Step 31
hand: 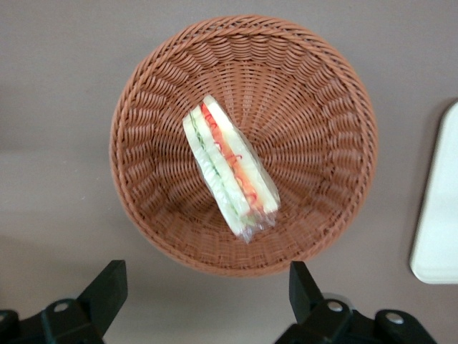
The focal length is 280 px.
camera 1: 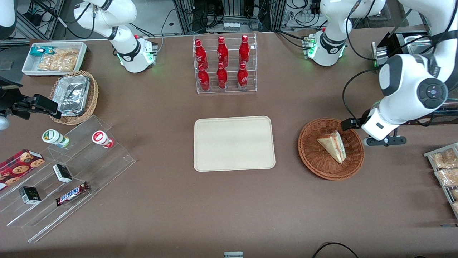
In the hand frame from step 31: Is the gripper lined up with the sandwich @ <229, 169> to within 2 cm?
No
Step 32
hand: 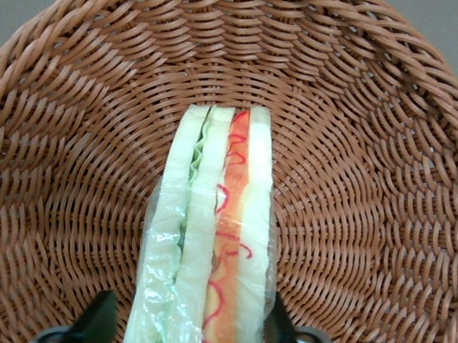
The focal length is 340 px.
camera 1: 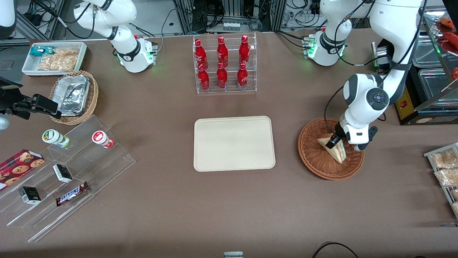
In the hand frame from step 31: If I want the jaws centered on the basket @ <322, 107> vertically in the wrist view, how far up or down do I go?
Up by 10.3 cm
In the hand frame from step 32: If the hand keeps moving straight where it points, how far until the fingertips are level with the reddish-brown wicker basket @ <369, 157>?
6.0 cm
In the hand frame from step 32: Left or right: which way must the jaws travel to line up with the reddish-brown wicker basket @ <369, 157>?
Right
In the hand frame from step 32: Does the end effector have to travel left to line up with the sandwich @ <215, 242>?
No
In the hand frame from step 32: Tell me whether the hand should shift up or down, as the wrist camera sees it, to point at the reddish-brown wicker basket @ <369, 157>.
Up
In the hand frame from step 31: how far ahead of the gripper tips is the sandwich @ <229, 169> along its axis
11.1 cm
